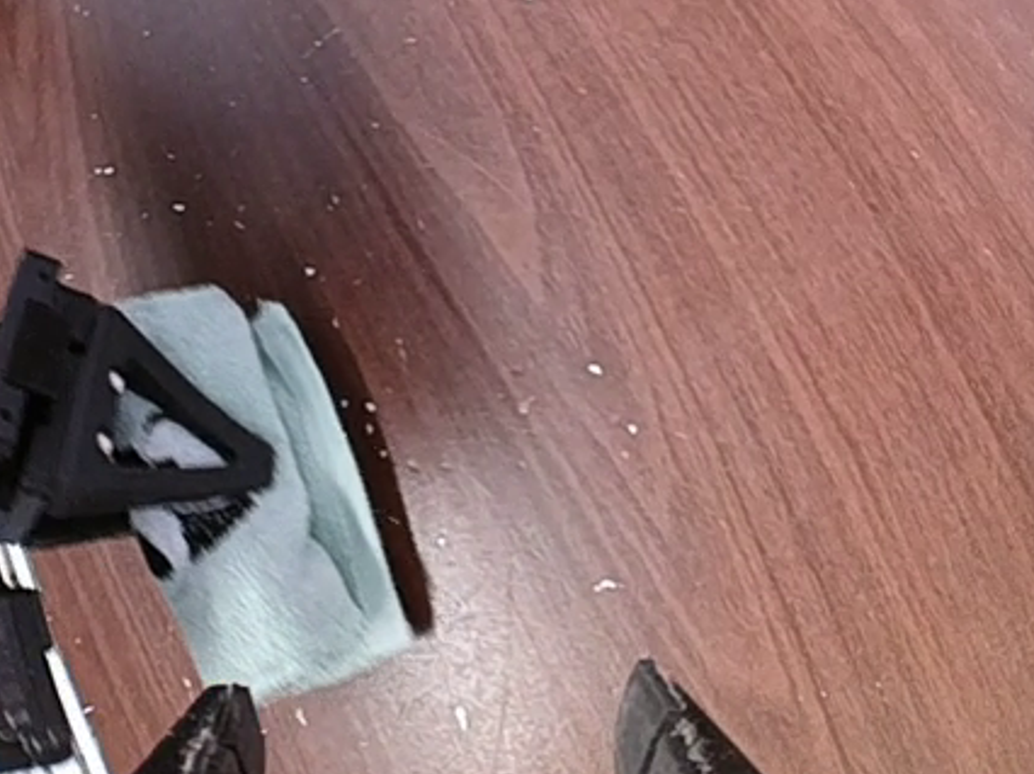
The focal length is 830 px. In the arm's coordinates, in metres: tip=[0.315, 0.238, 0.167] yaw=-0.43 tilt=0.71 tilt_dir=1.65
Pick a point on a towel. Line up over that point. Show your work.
Towel: pixel (277, 581)
Where the gripper would land: (643, 558)
Gap right in the image: about -0.107 m
Gap up in the image: about -0.006 m
Image right, in the arm's axes = (cos(yaw), sin(yaw)) = (cos(-0.43), sin(-0.43)) = (0.909, -0.417)
Image up, in the arm's axes = (-sin(yaw), cos(yaw)) = (0.417, 0.909)
Move = gap right * image right + gap up * image up = -0.107 * (0.909, -0.417) + (-0.006) * (0.417, 0.909) = (-0.100, 0.039) m
New position = tip + move = (0.315, 0.238) + (-0.100, 0.039) = (0.215, 0.277) m
Distance to move = sqrt((-0.100)^2 + 0.039^2) = 0.107 m
Lined up before the move (within 0.02 m)? 0.107 >= 0.02, so no
